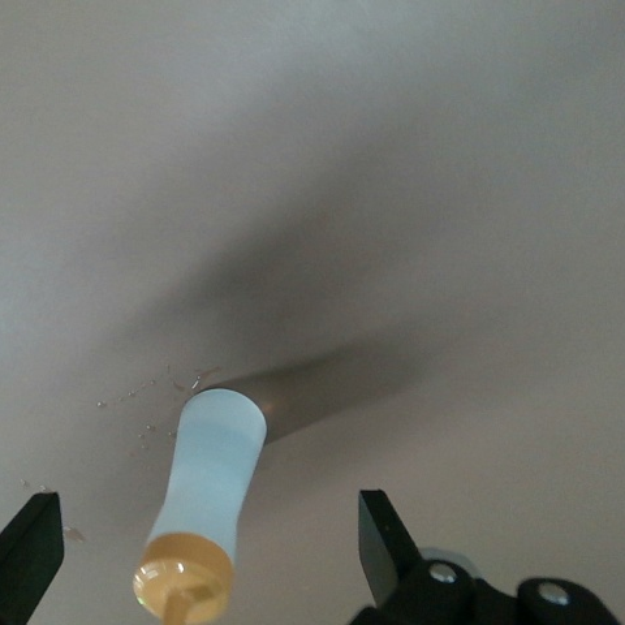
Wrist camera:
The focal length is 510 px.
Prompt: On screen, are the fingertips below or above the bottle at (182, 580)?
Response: above

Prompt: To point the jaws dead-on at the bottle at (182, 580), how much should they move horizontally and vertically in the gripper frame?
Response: left by 0.021 meters and down by 0.089 meters

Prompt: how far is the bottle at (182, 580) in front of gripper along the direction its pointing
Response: 0.087 meters

